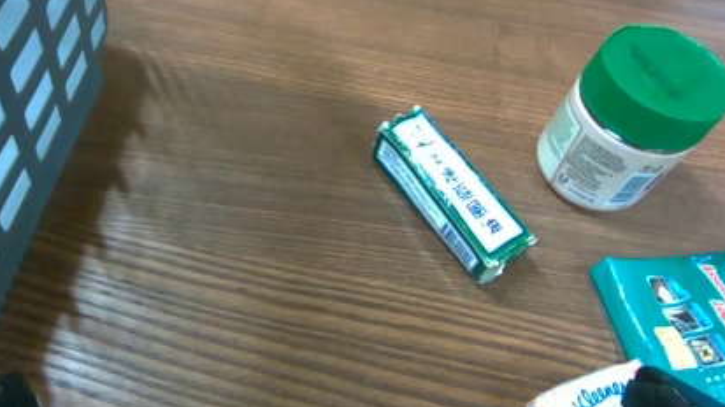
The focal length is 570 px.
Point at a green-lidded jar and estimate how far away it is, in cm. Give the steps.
Pixel: (653, 93)
Endpoints: (583, 70), (677, 164)
Span in the image = sqrt((677 - 583)^2 + (164 - 70)^2) = 133 px
Real span: about 6.6 cm
Distance from the camera = focal length * real span / span in the image = 570 * 6.6 / 133 = 28.3 cm
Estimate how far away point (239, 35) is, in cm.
37.5
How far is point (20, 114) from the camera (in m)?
0.224
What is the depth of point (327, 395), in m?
0.256
